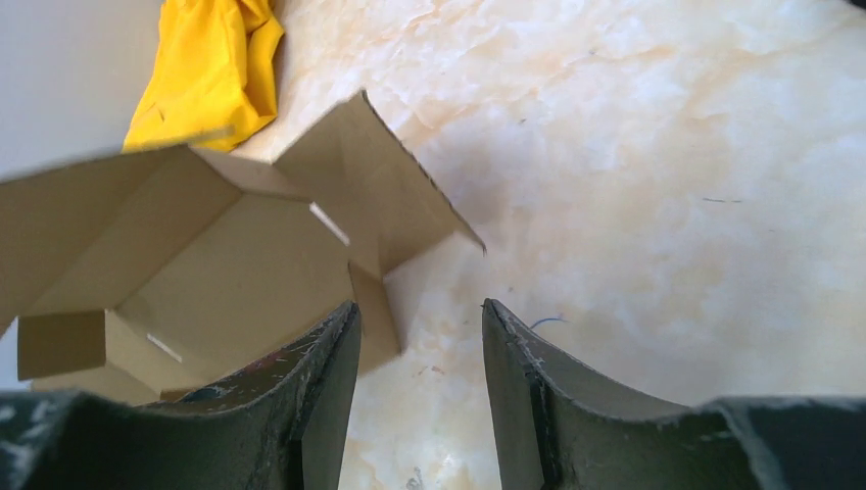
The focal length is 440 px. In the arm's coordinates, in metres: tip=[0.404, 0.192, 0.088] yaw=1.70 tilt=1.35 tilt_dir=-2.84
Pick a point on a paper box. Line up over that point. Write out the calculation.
Paper box: at (211, 244)
Spot straight below the gripper: (518, 344)
Error right in the image ≈ -0.153 m
Error up in the image ≈ 0.064 m
Image right, in the arm's axes = (cos(yaw), sin(yaw)) = (cos(1.70), sin(1.70)) = (-0.129, 0.992)
Image up, in the arm's axes = (-sin(yaw), cos(yaw)) = (-0.992, -0.129)
Move = error right * image right + error up * image up = -0.153 * (-0.129, 0.992) + 0.064 * (-0.992, -0.129) = (-0.044, -0.160) m
Goal = tip + move = (0.404, 0.192) + (-0.044, -0.160) = (0.360, 0.032) m
Length of the move = sqrt((-0.044)^2 + (-0.160)^2) = 0.166 m
Lined up before the move (within 0.02 m)? 0.166 >= 0.02, so no
